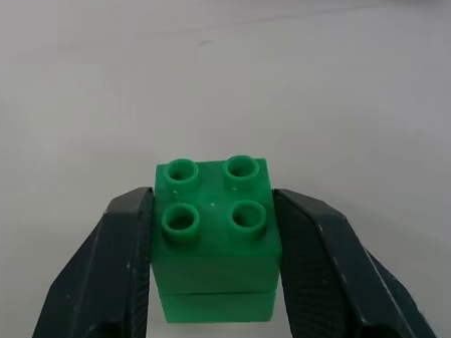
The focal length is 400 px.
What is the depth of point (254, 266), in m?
0.091
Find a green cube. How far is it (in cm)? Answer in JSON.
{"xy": [216, 238], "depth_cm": 9.2}
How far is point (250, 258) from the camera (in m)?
0.089
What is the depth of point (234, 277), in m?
0.095
